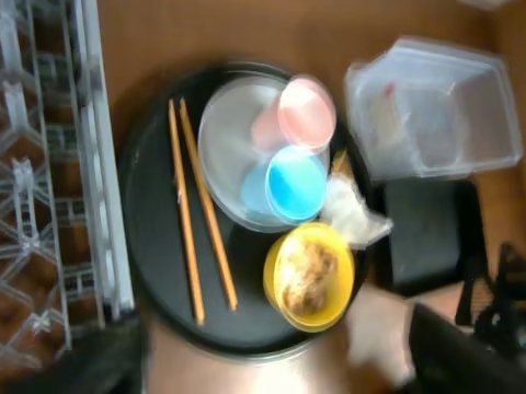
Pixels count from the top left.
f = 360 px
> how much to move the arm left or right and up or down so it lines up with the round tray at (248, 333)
left by 3.9 centimeters, then down by 25.4 centimeters
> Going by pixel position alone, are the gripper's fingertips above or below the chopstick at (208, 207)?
below
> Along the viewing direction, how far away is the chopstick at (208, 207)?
40.5 centimeters
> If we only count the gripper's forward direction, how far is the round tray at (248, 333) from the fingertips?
23.3 centimeters
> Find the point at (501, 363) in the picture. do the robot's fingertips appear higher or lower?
higher
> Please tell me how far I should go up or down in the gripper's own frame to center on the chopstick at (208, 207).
down by 11.6 centimeters
